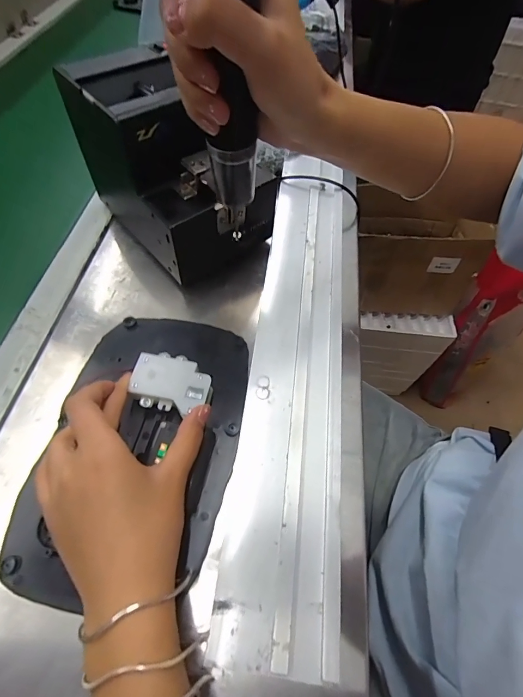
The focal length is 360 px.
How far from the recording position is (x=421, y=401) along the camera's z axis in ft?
3.69

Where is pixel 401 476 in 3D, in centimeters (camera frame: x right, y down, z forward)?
(16.7, 15.2, 42.9)

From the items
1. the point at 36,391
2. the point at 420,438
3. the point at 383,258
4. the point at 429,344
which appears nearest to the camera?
the point at 36,391

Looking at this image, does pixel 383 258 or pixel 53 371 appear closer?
pixel 53 371

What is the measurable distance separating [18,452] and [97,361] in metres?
0.09

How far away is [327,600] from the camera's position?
21.8 centimetres

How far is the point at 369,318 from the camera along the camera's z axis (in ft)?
3.05

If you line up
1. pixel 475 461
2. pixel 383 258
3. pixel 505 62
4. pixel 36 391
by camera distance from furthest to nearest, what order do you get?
pixel 505 62, pixel 383 258, pixel 475 461, pixel 36 391

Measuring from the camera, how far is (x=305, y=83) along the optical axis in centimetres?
20.4

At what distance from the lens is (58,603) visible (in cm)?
22.7

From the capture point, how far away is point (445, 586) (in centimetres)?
31.3

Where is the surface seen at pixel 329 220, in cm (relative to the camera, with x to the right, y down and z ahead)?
(7.6, -14.4, 40.5)

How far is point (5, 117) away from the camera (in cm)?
65.3

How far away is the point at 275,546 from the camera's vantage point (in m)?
0.23

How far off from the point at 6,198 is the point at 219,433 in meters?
0.74

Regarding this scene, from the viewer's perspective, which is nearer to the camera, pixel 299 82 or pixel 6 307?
pixel 299 82

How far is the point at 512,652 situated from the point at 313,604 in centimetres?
10.3

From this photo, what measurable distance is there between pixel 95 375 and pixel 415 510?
348 millimetres

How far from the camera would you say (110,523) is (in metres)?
0.20

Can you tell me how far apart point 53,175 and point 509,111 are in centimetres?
190.0

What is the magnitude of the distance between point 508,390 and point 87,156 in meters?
1.21

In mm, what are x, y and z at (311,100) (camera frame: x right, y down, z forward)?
(30, -147, 214)

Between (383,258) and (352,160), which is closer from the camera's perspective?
(352,160)
